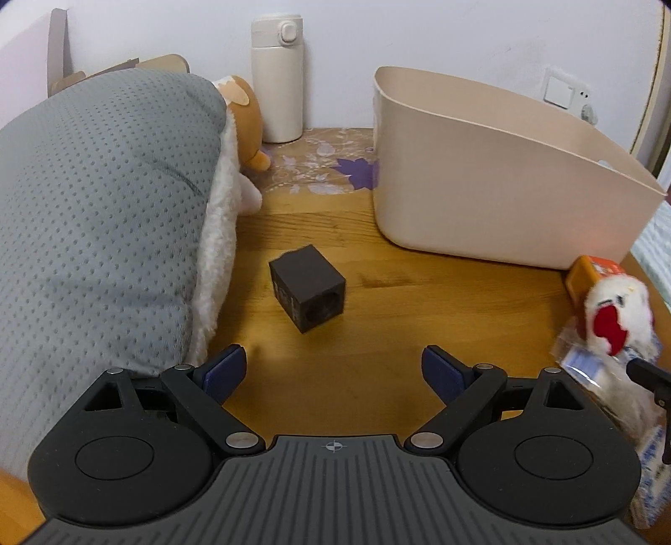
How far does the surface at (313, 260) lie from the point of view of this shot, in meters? The surface at (313, 260) sits about 0.197 meters away.
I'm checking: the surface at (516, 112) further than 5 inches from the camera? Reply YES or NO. YES.
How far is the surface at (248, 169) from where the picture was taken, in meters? I'd say 0.332 meters.
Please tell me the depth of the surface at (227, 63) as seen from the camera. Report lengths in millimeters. It's about 348 millimeters away.
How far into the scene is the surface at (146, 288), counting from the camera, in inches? It's 4.5 inches away.
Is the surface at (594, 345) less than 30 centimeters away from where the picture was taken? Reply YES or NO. YES.
